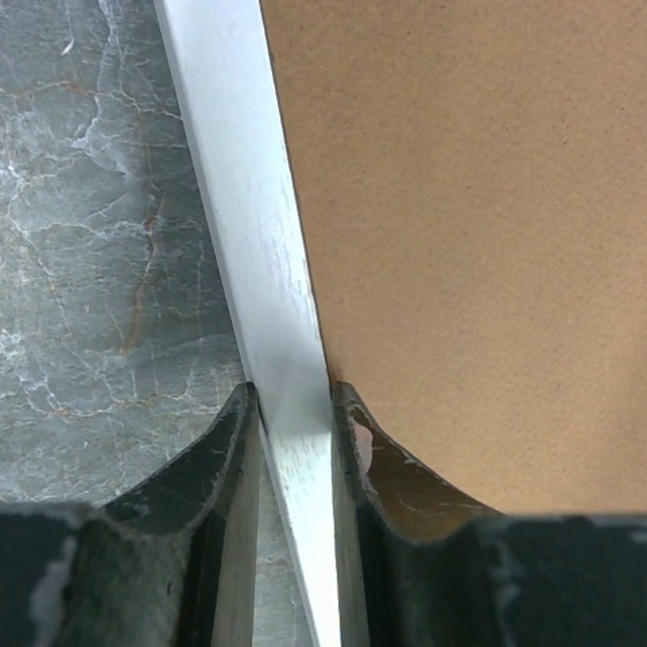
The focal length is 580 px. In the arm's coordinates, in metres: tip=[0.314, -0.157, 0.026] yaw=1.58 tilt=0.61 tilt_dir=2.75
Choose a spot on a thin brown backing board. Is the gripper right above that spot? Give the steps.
Thin brown backing board: pixel (578, 165)
Going straight down, the gripper lands at: (279, 369)
Error right in the image: about 0.077 m
Error up in the image: about 0.056 m
Image right, in the arm's axes = (cos(yaw), sin(yaw)) = (cos(1.58), sin(1.58)) = (-0.009, 1.000)
Image up, in the arm's axes = (-sin(yaw), cos(yaw)) = (-1.000, -0.009)
Move = error right * image right + error up * image up = 0.077 * (-0.009, 1.000) + 0.056 * (-1.000, -0.009) = (-0.057, 0.076) m
Goal = tip + move = (0.314, -0.157) + (-0.057, 0.076) = (0.257, -0.081) m
Length of the move = sqrt((-0.057)^2 + 0.076^2) = 0.095 m
Lined up (within 0.02 m)? 0.095 >= 0.02, so no
